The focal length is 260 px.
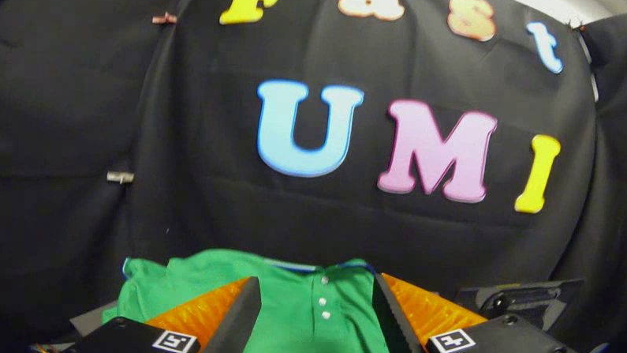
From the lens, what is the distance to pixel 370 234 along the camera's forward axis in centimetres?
82.0

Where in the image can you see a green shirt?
(315,347)

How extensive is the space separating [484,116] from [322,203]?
660mm

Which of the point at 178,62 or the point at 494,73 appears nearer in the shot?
the point at 494,73

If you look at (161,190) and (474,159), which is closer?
(474,159)

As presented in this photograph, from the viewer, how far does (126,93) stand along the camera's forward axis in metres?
0.714

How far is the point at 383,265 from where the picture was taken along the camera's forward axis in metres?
0.822

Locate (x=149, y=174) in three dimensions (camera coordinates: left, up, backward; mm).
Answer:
(621, 5, -840)

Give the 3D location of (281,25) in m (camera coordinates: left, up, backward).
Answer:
(0.118, 0.618, -0.776)

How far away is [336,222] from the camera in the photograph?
0.829 metres

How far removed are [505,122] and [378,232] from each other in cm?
64.7

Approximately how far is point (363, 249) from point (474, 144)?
1.829 ft

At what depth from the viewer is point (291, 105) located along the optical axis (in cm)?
80.4

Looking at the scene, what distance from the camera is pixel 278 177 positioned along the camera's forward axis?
0.833 m

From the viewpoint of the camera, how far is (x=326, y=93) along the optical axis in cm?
79.1

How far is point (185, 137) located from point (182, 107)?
0.425ft

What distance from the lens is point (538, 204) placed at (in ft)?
2.382

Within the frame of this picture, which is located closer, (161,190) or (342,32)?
(342,32)
